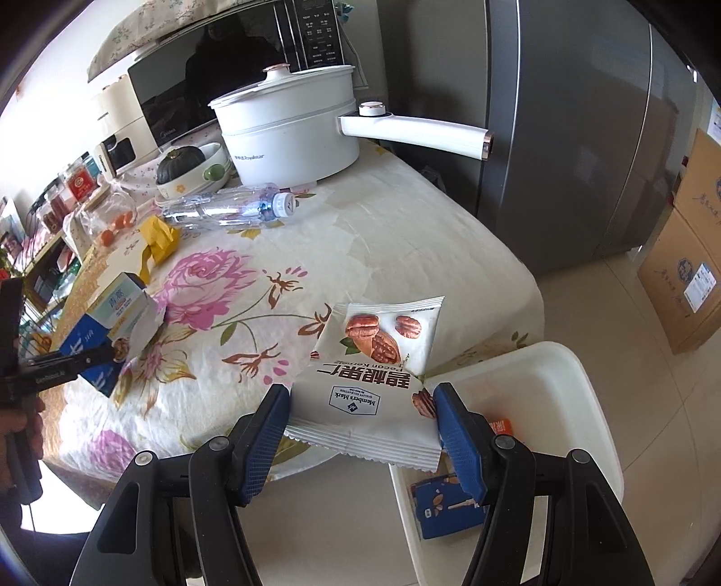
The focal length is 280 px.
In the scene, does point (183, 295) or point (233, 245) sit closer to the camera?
point (183, 295)

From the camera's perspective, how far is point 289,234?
0.32 meters

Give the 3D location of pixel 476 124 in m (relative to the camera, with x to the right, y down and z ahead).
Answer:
(0.191, -0.323, 0.354)

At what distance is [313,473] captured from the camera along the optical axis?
431 mm

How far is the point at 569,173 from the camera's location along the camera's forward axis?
1.115 feet

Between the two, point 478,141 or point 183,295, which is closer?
point 478,141

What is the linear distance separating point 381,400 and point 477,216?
0.47m

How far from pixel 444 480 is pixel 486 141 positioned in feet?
1.43

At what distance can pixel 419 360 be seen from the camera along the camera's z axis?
0.15 meters

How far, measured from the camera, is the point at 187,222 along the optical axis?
0.32 metres

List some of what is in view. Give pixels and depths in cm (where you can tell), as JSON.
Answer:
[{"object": "table", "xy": [360, 235], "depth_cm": 30.1}, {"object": "white pecan packet", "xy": [373, 360]}, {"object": "white bin", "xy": [559, 374], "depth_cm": 24.7}]

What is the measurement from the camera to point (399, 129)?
0.925ft

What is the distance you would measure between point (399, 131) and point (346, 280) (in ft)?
0.67

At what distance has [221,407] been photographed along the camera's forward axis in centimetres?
19.8

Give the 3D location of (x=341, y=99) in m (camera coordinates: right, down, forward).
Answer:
(-0.029, -0.306, 0.302)

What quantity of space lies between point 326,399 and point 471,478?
66mm

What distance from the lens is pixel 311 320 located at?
0.785 feet

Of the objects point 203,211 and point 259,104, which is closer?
point 259,104
